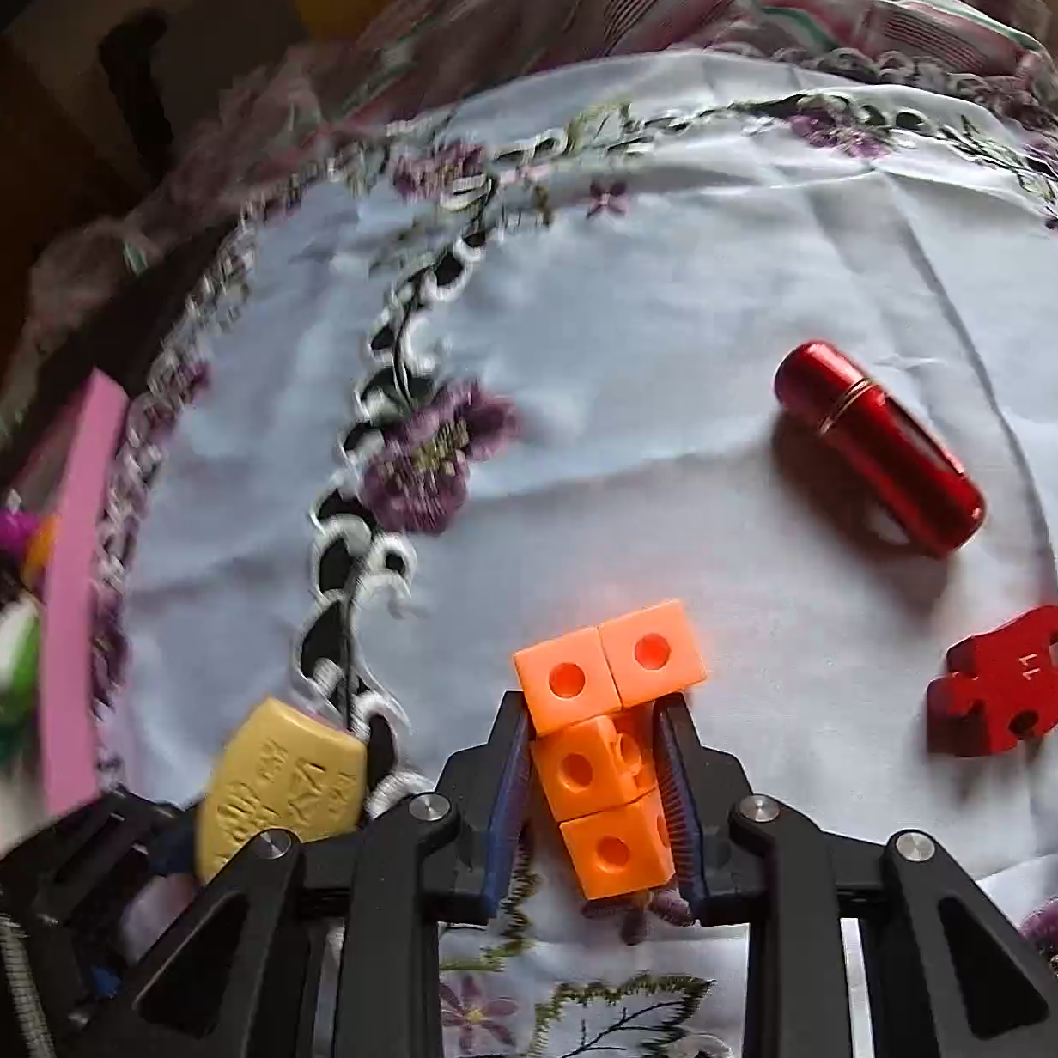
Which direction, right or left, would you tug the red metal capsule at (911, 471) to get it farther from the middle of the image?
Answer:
right
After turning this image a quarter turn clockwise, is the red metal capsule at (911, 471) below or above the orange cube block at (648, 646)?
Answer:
below
